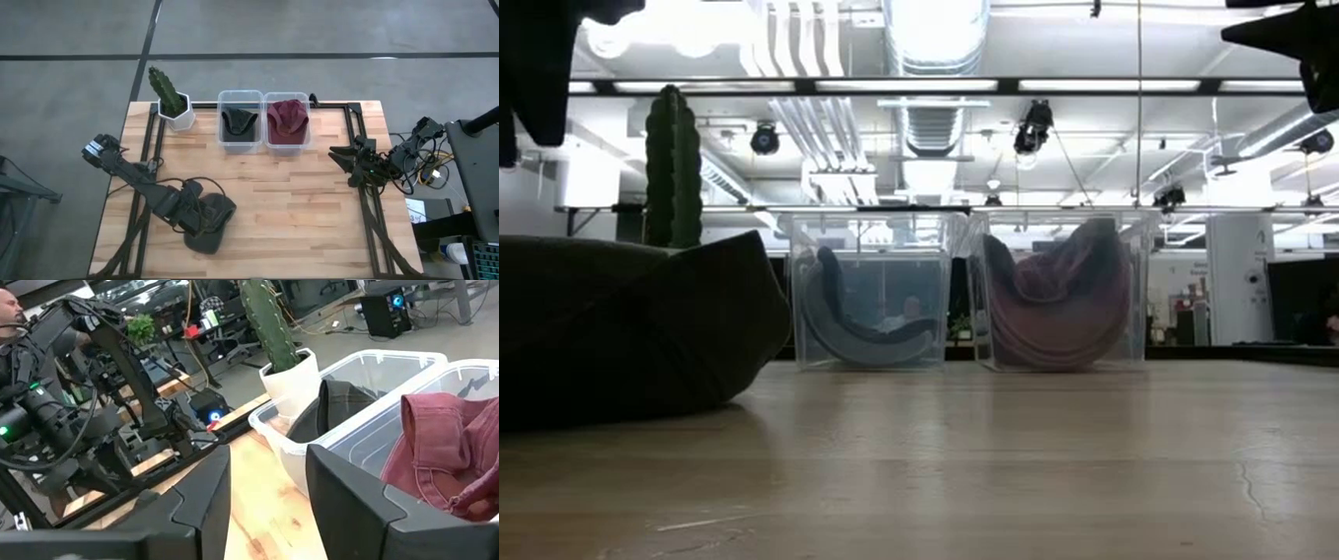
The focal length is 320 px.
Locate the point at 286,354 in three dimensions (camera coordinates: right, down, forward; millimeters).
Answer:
(82, -146, 710)

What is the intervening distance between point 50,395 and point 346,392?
47.3 cm

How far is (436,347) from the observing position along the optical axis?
2870 millimetres

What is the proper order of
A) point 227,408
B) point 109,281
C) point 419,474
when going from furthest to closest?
point 109,281 → point 227,408 → point 419,474

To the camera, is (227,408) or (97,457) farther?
(227,408)

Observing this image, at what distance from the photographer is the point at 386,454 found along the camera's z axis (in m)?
0.385

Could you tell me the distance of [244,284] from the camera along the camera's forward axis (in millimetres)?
671

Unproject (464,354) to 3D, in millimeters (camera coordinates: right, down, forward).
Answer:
(1709, -520, 2531)

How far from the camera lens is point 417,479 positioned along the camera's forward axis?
348mm

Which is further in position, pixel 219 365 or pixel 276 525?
pixel 219 365

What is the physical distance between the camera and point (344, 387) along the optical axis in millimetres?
554

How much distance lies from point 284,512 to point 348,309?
5199 mm

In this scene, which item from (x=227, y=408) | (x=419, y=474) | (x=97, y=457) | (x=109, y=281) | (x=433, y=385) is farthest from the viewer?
(x=109, y=281)

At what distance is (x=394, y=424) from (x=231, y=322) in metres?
4.556

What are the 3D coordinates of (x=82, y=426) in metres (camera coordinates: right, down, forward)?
(-0.250, 0.010, 0.473)

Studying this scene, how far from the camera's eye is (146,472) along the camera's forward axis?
32.42 inches

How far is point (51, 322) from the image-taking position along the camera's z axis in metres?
0.519

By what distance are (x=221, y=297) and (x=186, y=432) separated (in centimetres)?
427.7

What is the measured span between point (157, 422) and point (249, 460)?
225mm

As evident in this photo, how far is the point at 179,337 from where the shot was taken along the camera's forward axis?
465.8cm

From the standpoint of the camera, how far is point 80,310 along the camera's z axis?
58.0 centimetres

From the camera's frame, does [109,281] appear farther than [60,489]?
Yes

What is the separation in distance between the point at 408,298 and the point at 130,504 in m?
3.828
